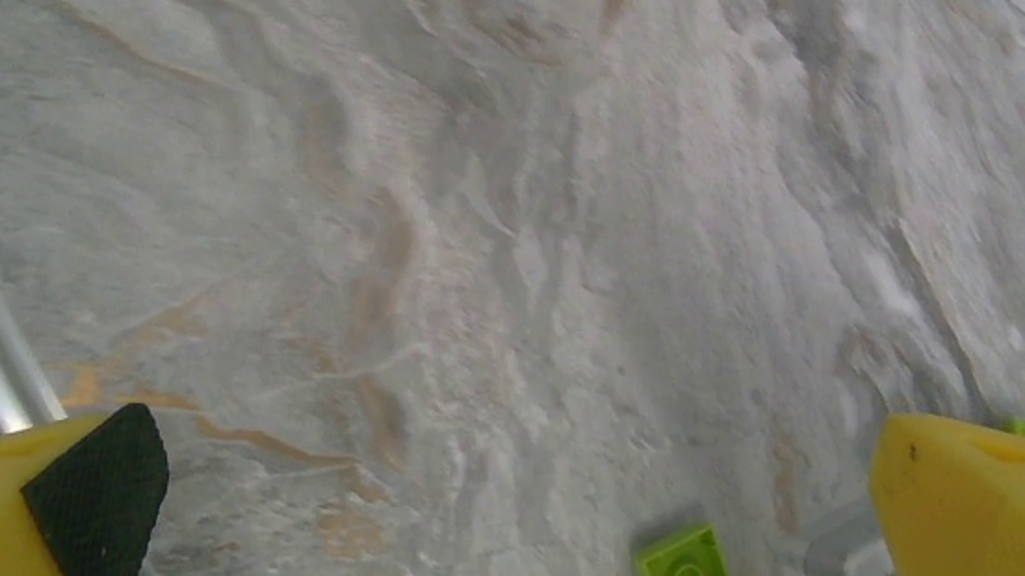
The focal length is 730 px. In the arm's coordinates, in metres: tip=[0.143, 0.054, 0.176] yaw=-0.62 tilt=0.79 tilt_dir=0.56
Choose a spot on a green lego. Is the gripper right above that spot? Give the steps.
Green lego: pixel (682, 569)
Where the gripper would land: (331, 409)
Error right in the image ≈ 0.126 m
Error up in the image ≈ -0.056 m
Image right, in the arm's axes = (cos(yaw), sin(yaw)) = (cos(-0.62), sin(-0.62)) = (0.814, -0.581)
Image up, in the arm's axes = (-sin(yaw), cos(yaw)) = (0.581, 0.814)
Move = error right · image right + error up · image up = 0.126 · (0.814, -0.581) + (-0.056) · (0.581, 0.814) = (0.070, -0.119) m
Target = tip + move = (0.143, 0.054) + (0.070, -0.119) = (0.213, -0.065) m
Distance to move = √(0.070² + (-0.119)²) = 0.138 m
Lined up (within 0.02 m)? 0.138 ≥ 0.02, so no
